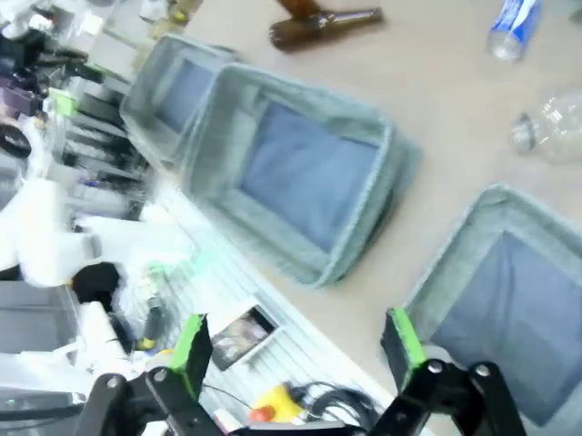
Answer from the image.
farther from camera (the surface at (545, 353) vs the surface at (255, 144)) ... the surface at (255, 144)
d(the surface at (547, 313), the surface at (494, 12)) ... 42 cm
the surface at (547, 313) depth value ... 28 cm
